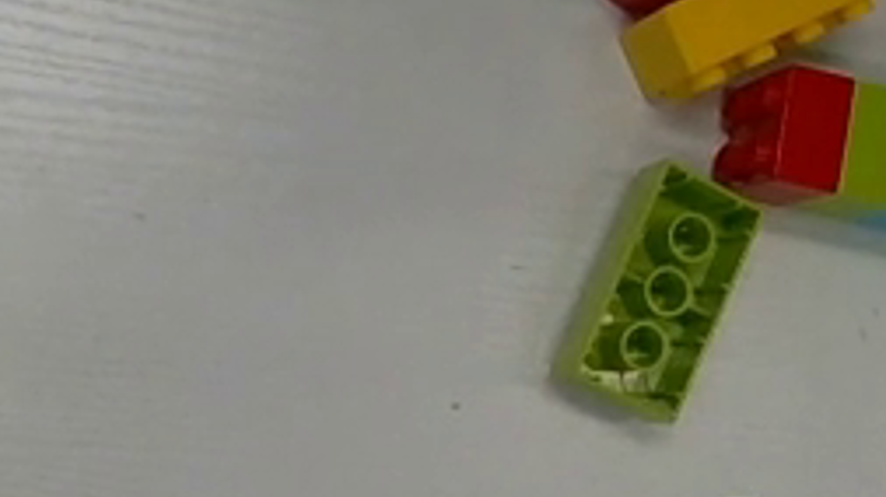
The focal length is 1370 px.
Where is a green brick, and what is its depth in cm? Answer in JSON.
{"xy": [674, 260], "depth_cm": 36.2}
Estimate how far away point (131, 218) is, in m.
0.352
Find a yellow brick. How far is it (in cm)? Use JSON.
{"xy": [772, 8], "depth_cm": 35.3}
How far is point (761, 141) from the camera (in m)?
0.361
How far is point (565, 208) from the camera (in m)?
0.375
